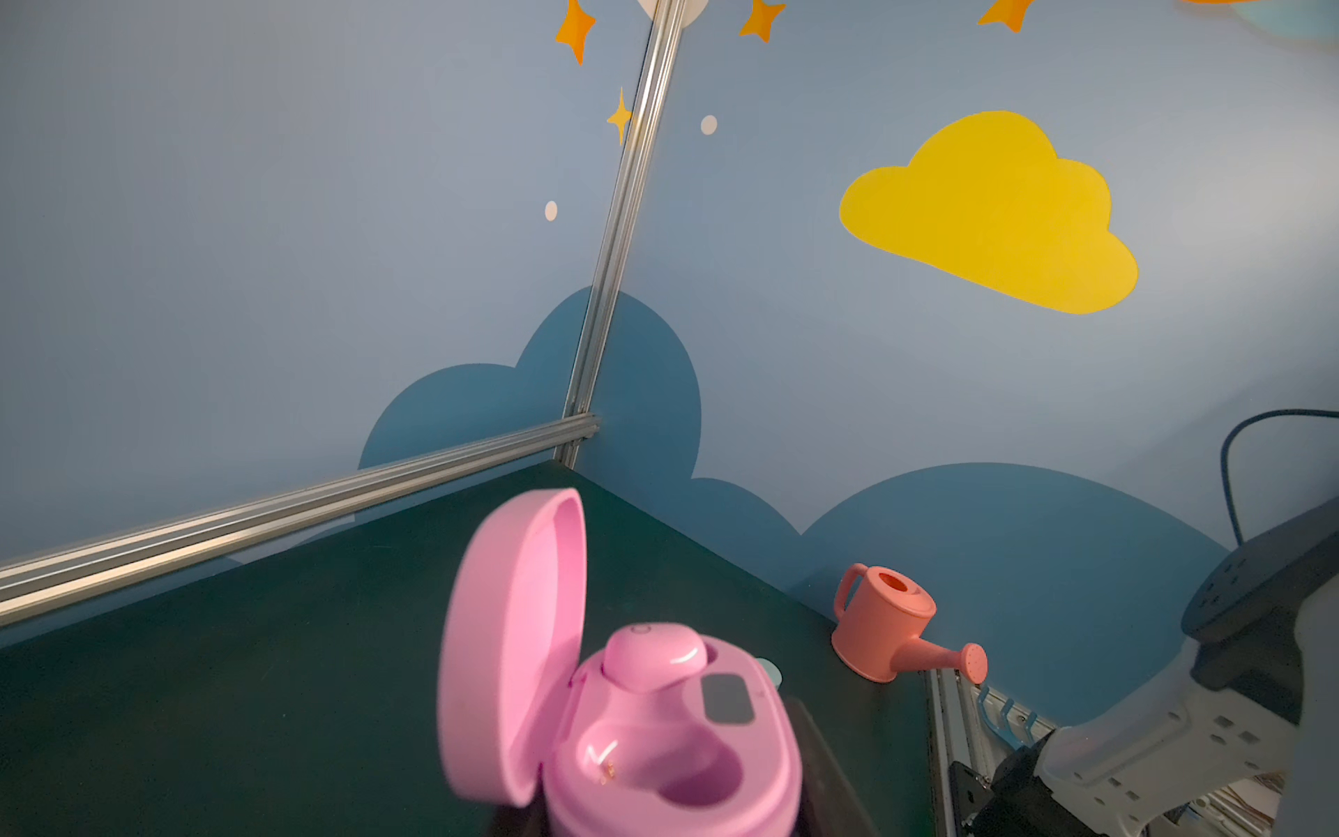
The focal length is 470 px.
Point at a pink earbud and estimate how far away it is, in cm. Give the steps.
Location: (667, 643)
Endpoints: (603, 660), (707, 655)
Size in pixels = √((707 - 603)² + (660 - 655)²) = 104 px
True size ≈ 1.9 cm
Distance from the camera = focal length × true size / size in pixels = 470 × 1.9 / 104 = 8.6 cm
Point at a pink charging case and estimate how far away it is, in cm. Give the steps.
Location: (653, 736)
Endpoints: (441, 662), (757, 662)
Size in pixels = 757 - 441 = 316 px
True size ≈ 5.5 cm
Distance from the camera = focal length × true size / size in pixels = 470 × 5.5 / 316 = 8.2 cm
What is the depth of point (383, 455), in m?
0.570
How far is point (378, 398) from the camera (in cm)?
53.4
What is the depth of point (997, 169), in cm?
56.4
